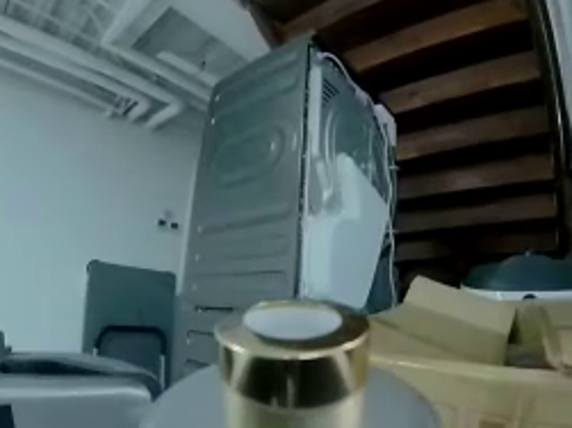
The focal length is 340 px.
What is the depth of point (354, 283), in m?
0.929
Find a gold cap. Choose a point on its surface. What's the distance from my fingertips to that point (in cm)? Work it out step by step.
Where the fingertips would meet: at (278, 417), depth ≈ 10.7 cm
Gold cap: at (292, 358), depth ≈ 6.2 cm
Forward = object depth - fingertip depth = 6.2 - 10.7 = -4.5 cm
Right of the fingertips ≈ 0.6 cm
Down from the fingertips ≈ -3.4 cm
Distance = √(forward² + right² + down²) = √((-4.5)² + 0.6² + (-3.4)²) = 5.7 cm
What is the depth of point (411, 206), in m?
2.449
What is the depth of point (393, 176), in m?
1.261
